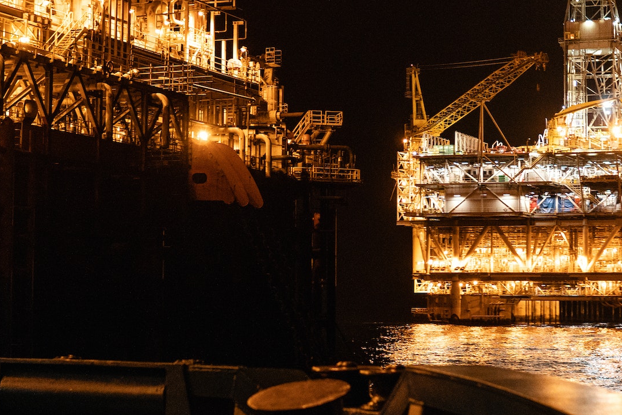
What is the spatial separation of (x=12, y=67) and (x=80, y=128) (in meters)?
8.01

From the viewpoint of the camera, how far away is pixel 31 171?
3187 centimetres

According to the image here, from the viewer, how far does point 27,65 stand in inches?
1365

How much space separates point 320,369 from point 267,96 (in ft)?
189

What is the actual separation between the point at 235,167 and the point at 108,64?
283 inches

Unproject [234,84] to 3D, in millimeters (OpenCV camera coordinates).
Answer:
(-4201, -6778, 55024)

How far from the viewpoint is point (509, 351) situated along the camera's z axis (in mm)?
70774

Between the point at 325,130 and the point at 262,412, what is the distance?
56.2 meters

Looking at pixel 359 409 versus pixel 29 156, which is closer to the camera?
pixel 359 409

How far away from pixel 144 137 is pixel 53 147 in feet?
19.1

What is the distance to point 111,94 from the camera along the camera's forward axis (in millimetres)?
39250

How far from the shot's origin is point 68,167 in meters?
35.2

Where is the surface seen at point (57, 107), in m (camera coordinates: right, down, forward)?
(-8.83, -3.47, 35.00)

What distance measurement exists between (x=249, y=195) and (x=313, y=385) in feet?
130

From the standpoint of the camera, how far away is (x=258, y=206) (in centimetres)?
4626

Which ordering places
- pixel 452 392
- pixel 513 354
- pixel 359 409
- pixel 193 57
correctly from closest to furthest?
pixel 452 392 → pixel 359 409 → pixel 193 57 → pixel 513 354

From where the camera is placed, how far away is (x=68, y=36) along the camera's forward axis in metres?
41.2

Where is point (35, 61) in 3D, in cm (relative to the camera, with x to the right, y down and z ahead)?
(-968, -515, 3537)

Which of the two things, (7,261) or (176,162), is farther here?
(176,162)

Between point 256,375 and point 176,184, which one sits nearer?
point 256,375

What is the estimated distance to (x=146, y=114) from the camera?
41.0m

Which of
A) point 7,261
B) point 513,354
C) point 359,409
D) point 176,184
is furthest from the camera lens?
point 513,354

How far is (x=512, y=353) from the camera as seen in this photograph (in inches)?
2715
